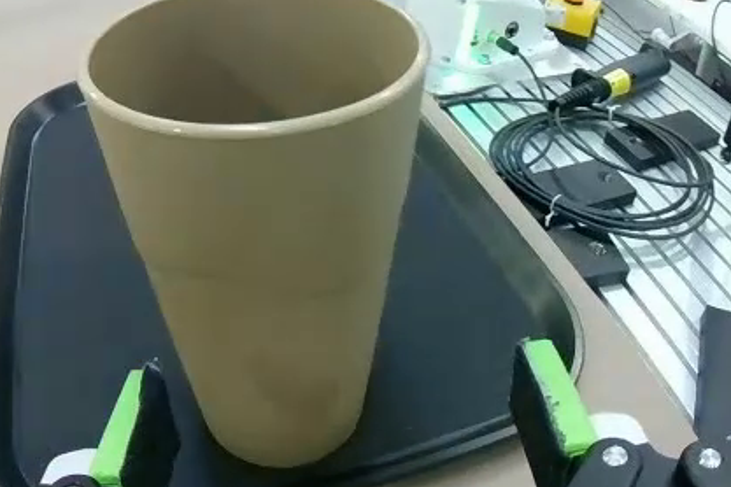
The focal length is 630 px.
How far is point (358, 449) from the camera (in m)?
0.23
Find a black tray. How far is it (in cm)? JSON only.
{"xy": [72, 316], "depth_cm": 28.8}
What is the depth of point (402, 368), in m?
0.26
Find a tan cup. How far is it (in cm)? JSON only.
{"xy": [258, 298], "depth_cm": 15.3}
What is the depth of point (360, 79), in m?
0.18
